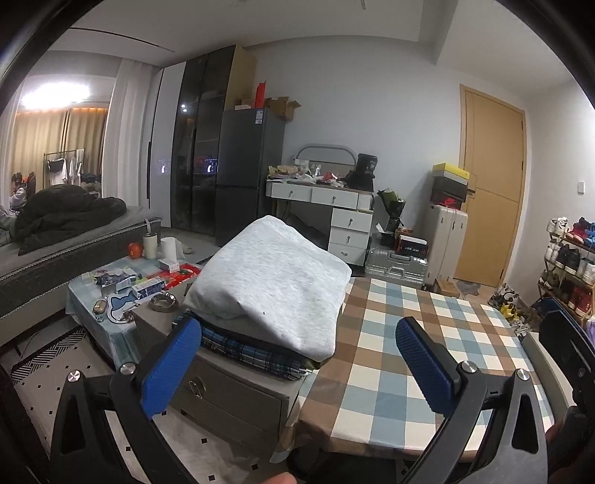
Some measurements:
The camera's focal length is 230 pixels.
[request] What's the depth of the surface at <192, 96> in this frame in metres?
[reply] 1.78 m
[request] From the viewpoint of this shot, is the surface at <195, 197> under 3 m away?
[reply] Yes
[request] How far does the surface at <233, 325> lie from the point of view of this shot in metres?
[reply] 0.29 m
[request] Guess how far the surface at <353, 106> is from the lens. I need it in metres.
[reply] 1.74 m
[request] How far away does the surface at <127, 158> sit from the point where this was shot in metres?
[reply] 2.10 m
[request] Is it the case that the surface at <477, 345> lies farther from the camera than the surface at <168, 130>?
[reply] No
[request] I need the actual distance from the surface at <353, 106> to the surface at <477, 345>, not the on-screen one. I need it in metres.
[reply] 2.08 m
